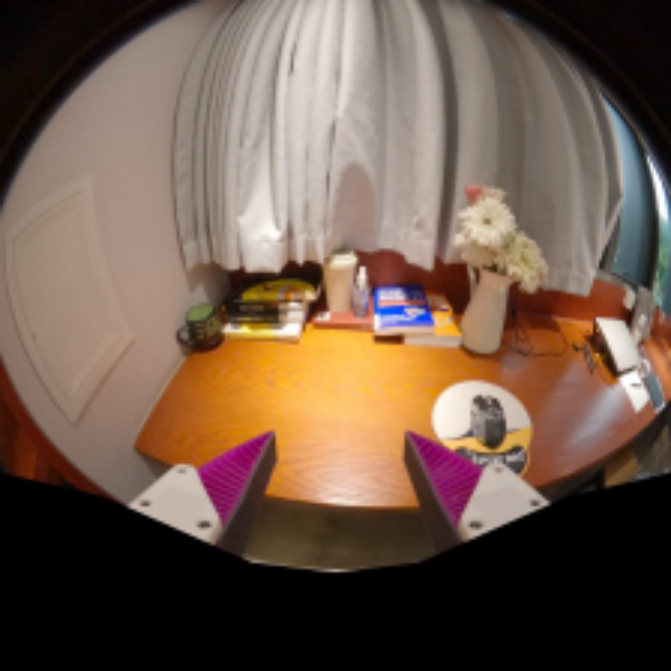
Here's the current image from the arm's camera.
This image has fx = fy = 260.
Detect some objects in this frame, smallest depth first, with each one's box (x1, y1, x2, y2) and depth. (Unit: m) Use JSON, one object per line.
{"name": "white flower", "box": [503, 231, 548, 294], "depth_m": 0.409}
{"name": "round mouse pad", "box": [431, 380, 533, 476], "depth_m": 0.409}
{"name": "white flower", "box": [458, 198, 515, 249], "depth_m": 0.411}
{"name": "white flower", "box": [482, 186, 506, 201], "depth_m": 0.412}
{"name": "pink flower", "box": [464, 186, 482, 204], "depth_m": 0.426}
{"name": "white flower", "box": [455, 234, 497, 267], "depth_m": 0.462}
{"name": "white flower vase", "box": [461, 267, 512, 353], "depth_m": 0.554}
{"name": "dark green mug", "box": [177, 303, 222, 350], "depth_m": 0.589}
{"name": "book", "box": [404, 291, 461, 347], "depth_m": 0.615}
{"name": "beige cup", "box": [324, 252, 356, 312], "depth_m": 0.621}
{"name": "clear spray bottle", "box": [353, 267, 371, 318], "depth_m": 0.634}
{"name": "black cable", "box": [503, 291, 569, 356], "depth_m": 0.646}
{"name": "blue book", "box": [374, 285, 434, 336], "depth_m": 0.664}
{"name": "book", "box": [222, 321, 303, 341], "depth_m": 0.668}
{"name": "book", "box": [222, 303, 309, 324], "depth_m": 0.671}
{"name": "book", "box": [222, 297, 306, 315], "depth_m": 0.676}
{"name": "book", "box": [312, 297, 374, 333], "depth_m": 0.695}
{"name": "book", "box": [225, 276, 321, 306], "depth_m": 0.699}

